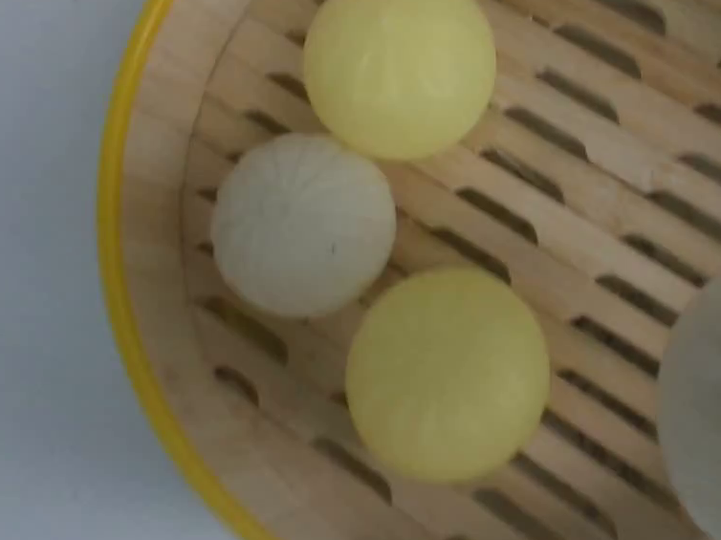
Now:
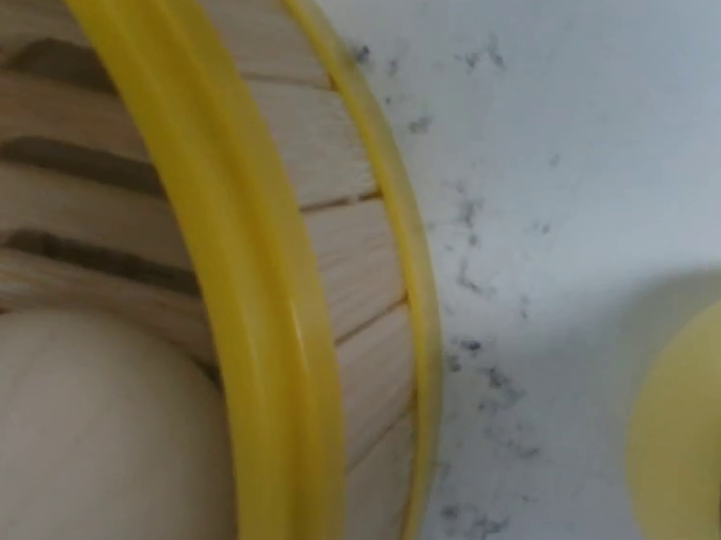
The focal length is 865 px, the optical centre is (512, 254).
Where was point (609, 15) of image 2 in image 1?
out of view
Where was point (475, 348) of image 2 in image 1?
out of view
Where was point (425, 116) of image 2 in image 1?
out of view
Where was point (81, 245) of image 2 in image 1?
out of view
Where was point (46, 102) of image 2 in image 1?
out of view
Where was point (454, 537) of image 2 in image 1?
out of view
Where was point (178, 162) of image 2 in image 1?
out of view
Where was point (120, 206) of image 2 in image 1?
out of view
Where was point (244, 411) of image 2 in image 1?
out of view
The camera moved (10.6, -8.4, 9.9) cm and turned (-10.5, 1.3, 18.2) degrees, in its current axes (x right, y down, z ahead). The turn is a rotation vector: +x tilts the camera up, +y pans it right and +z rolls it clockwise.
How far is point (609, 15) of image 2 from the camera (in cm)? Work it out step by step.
In image 1: out of view, so can't triangulate
Depth ≈ 14.7 cm
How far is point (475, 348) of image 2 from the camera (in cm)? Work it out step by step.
In image 1: out of view, so can't triangulate
Depth ≈ 15.8 cm
